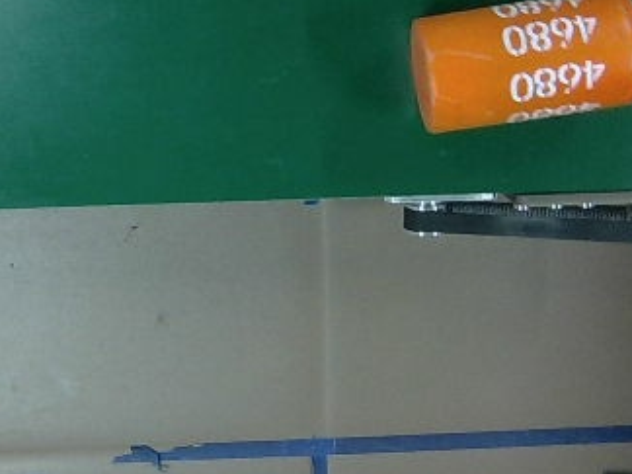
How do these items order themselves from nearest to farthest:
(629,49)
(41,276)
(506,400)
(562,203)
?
1. (629,49)
2. (562,203)
3. (41,276)
4. (506,400)

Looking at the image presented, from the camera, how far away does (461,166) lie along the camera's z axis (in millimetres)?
392

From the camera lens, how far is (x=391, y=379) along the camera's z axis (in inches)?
19.54

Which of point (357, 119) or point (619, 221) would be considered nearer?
point (357, 119)

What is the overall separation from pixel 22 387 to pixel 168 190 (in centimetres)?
17.1

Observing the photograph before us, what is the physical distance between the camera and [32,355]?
0.478m

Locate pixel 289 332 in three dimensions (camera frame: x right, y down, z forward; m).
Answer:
(-0.014, 0.050, 0.484)

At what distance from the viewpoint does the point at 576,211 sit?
416 mm

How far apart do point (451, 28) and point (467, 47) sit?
10 millimetres

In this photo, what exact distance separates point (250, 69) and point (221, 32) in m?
0.020

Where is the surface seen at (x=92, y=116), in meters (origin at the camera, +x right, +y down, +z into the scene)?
(-0.094, -0.051, 0.370)

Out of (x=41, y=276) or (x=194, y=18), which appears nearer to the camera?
(x=194, y=18)

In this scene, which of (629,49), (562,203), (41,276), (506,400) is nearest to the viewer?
(629,49)

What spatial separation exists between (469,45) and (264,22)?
0.273ft

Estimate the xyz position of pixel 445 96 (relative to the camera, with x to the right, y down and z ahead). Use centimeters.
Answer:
(5.1, -5.5, 35.4)

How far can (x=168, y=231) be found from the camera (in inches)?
18.17

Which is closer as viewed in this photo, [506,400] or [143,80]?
[143,80]

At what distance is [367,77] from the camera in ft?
1.234

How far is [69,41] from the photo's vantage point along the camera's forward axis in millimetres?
360

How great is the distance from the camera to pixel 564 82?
0.359 meters

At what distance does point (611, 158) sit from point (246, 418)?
9.23 inches

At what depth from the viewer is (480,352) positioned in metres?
0.495

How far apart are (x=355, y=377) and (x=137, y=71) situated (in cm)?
21.5
